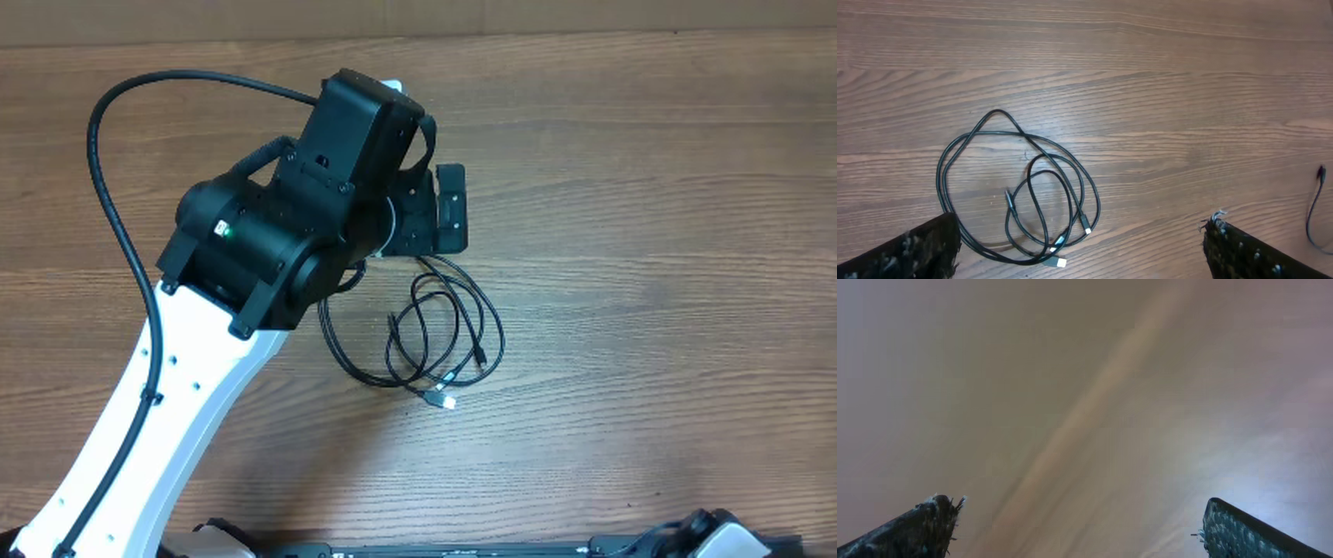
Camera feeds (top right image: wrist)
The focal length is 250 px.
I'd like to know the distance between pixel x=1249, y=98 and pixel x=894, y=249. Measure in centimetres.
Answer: approx. 65.8 cm
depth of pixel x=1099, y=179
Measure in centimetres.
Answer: approx. 44.1 cm
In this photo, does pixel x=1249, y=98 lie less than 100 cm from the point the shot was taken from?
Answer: yes
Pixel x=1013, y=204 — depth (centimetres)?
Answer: approx. 39.2 cm
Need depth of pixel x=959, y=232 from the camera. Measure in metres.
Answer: approx. 0.095 m
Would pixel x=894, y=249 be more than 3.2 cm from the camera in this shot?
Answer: yes
